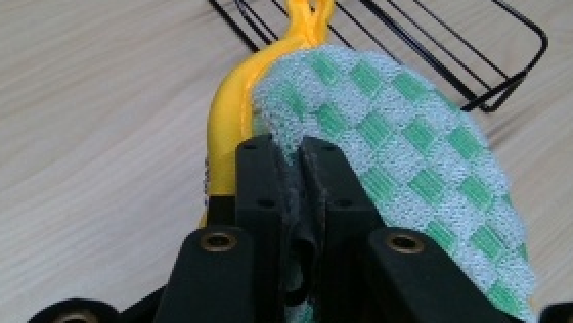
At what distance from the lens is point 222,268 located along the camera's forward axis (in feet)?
0.217

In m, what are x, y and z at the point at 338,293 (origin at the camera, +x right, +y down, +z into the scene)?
(0.009, 0.024, 0.084)

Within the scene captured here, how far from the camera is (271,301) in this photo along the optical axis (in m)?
0.082

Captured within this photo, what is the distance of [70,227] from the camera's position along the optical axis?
0.241 metres

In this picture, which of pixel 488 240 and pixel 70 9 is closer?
pixel 488 240

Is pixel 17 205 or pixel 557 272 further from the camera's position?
pixel 557 272

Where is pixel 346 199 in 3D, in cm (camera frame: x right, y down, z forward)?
(1.1, 0.7, 8.5)

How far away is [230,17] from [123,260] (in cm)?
19.2

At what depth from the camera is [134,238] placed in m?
0.243

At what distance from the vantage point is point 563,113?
321 mm

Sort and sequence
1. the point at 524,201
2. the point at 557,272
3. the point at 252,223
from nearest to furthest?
the point at 252,223 < the point at 557,272 < the point at 524,201

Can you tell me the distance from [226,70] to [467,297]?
26.6 cm

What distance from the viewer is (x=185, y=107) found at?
0.289 metres

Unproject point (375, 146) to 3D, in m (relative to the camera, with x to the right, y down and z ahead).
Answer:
(0.026, -0.005, 0.135)

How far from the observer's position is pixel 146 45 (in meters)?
0.310

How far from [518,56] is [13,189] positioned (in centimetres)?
35.9

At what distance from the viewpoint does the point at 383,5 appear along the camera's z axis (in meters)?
0.359

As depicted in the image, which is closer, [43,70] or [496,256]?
[496,256]

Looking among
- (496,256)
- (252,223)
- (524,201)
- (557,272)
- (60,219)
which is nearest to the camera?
(252,223)

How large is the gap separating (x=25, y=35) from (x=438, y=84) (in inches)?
11.76

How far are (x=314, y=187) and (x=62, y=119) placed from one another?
0.778ft

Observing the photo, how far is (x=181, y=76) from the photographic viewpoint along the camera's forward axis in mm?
301

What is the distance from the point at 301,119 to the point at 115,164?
0.560ft
